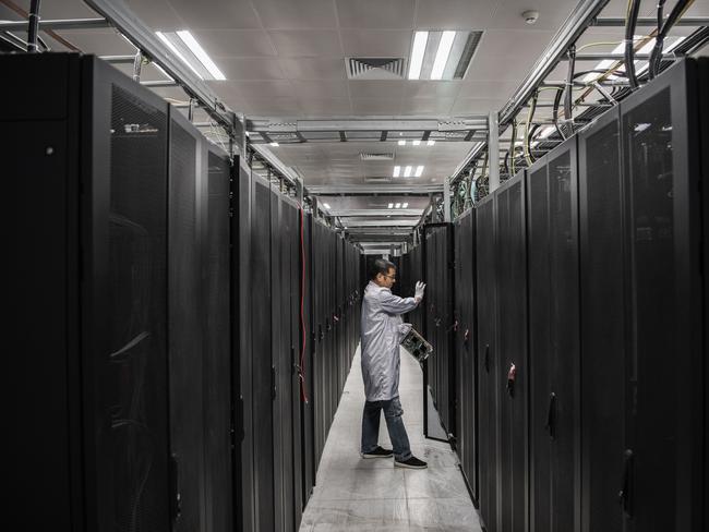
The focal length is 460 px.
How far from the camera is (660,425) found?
876mm

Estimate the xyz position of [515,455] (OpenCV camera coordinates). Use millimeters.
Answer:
(686, 806, 1979)

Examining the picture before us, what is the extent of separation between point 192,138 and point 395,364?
278 centimetres

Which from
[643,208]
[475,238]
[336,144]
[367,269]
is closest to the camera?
[643,208]

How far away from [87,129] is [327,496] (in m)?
3.16

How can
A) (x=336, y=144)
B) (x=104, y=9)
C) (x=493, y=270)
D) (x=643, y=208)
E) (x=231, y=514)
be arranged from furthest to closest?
(x=336, y=144)
(x=493, y=270)
(x=231, y=514)
(x=104, y=9)
(x=643, y=208)

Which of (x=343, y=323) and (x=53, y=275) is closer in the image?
(x=53, y=275)

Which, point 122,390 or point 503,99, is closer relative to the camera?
point 122,390

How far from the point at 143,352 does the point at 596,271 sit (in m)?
1.07

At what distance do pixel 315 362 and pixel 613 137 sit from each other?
9.16ft

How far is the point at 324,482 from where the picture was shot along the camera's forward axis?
11.5 feet

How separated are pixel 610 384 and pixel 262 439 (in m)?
1.31

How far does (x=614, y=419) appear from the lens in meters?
1.07

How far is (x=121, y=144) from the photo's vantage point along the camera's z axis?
2.74 ft

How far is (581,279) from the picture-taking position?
1.25 m

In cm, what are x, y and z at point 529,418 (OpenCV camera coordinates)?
(66, 57, 175)

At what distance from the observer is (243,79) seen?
5434 mm

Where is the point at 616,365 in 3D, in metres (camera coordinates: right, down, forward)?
(0.59, 0.23, 1.05)

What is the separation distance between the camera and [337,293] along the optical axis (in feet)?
17.1

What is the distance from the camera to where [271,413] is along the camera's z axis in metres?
2.02

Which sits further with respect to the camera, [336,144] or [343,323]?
[336,144]

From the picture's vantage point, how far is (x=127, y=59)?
211 cm

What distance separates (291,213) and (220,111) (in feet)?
2.07
